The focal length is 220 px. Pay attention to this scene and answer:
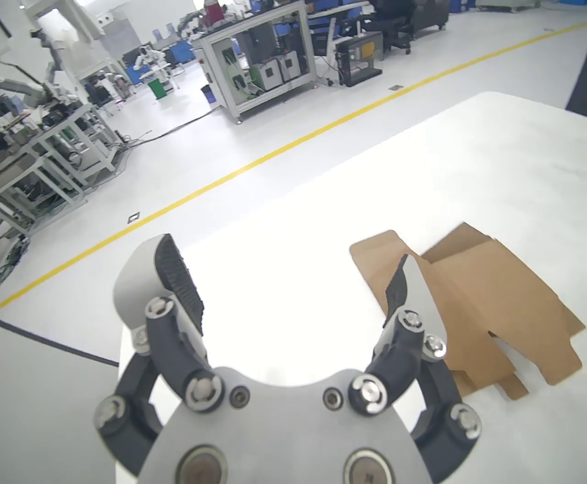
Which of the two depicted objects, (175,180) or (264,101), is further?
(264,101)

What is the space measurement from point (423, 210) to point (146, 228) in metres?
2.099

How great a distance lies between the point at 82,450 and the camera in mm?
395

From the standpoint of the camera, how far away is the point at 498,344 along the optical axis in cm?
17.6

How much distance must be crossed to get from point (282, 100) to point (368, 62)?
1.105 meters

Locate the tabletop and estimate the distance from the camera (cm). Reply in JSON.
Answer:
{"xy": [457, 161], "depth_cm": 39.9}

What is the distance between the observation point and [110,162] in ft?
9.614

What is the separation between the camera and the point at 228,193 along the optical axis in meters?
1.819

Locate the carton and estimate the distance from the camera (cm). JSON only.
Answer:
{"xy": [482, 311], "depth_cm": 19.0}

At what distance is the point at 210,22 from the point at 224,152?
1476mm

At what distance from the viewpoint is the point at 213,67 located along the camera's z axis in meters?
2.282

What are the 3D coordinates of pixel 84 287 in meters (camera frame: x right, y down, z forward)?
(-1.602, 0.340, 1.651)

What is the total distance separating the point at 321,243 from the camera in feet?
1.242

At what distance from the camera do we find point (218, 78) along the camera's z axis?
93.19 inches

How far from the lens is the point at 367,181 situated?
437 mm

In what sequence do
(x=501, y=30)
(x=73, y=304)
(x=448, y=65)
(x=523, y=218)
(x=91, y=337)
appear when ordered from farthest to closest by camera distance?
(x=501, y=30), (x=448, y=65), (x=73, y=304), (x=91, y=337), (x=523, y=218)

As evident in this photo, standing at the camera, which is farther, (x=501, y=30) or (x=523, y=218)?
(x=501, y=30)

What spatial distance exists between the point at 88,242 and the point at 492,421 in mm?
2844

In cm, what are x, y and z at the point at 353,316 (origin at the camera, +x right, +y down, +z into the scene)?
(8.9, 9.4, 28.5)
